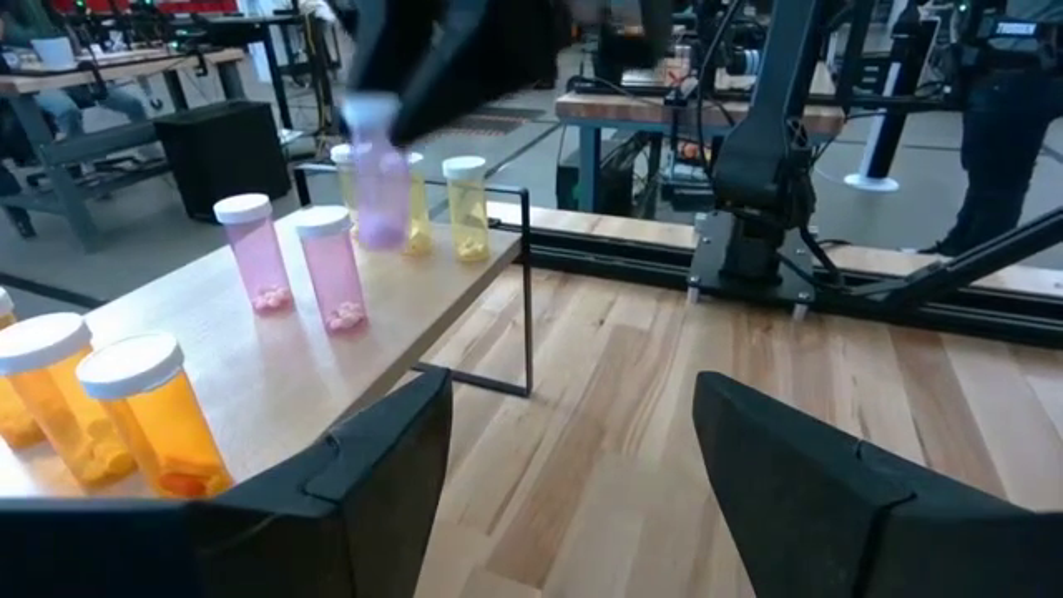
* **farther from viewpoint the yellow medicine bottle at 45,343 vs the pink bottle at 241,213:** The pink bottle
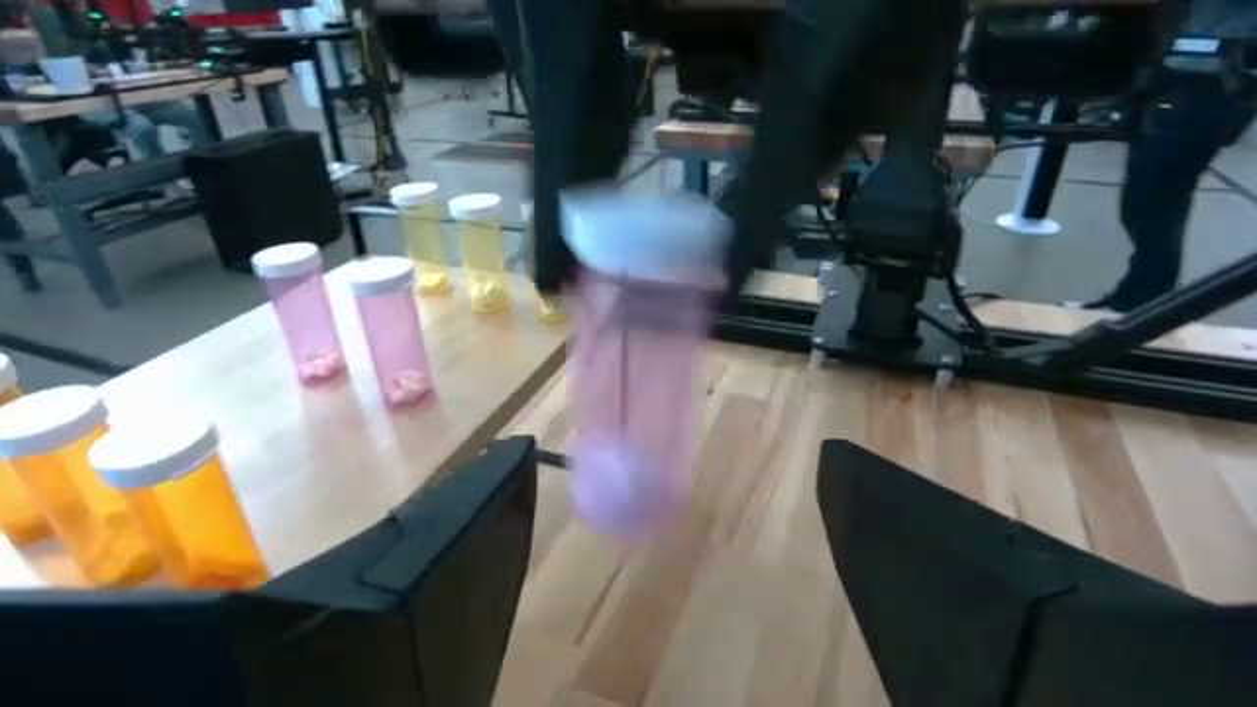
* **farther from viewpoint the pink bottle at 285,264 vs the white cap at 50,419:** The pink bottle
